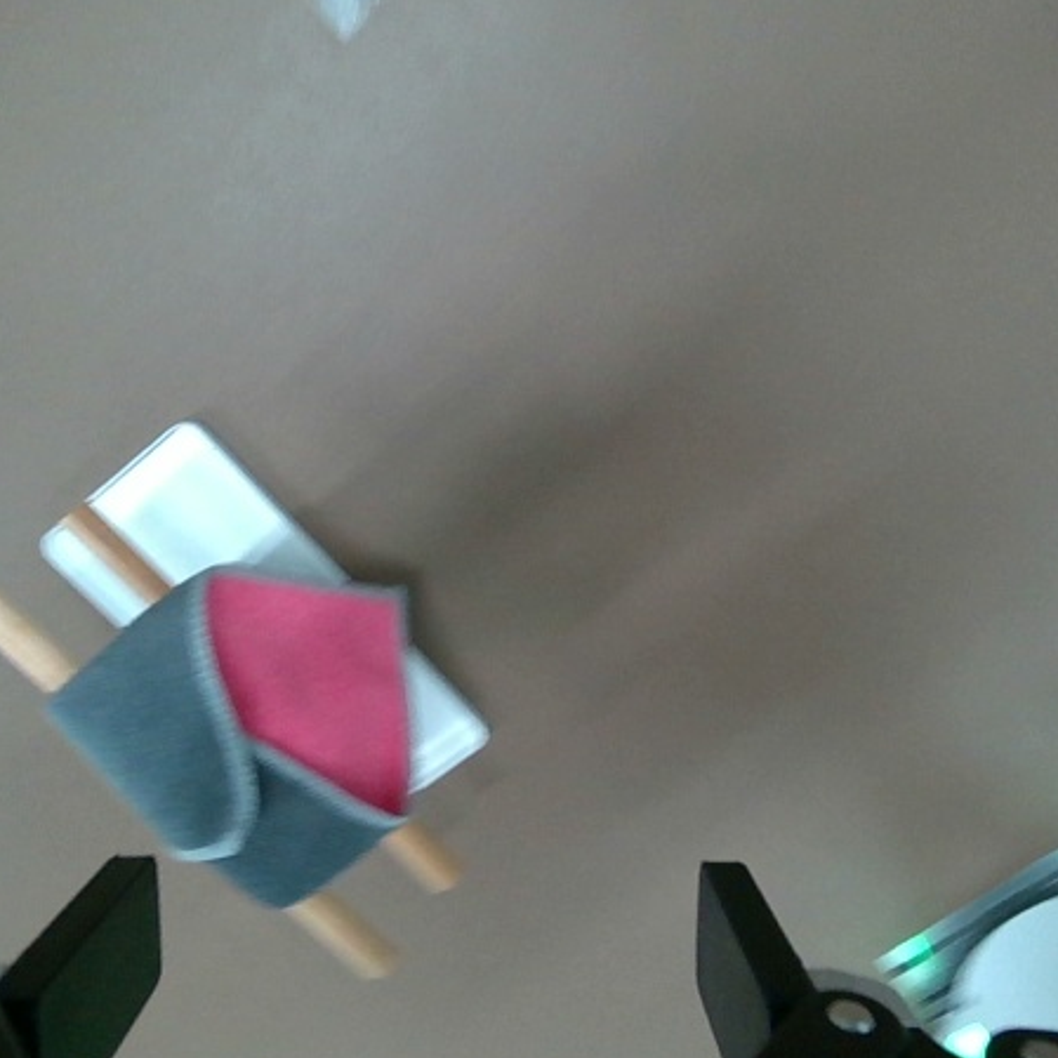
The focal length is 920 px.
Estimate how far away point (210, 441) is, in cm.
45.5
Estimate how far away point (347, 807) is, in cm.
38.0
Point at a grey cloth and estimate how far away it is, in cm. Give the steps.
Position in the image: (144, 710)
Opposite edges: (130, 626), (326, 880)
Apparent span = sqrt((326 - 130)^2 + (880 - 626)^2) = 321 px
Real span ≈ 13.5 cm
Distance from the camera = focal length * real span / apparent span = 920 * 13.5 / 321 = 38.7 cm
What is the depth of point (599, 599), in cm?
50.1
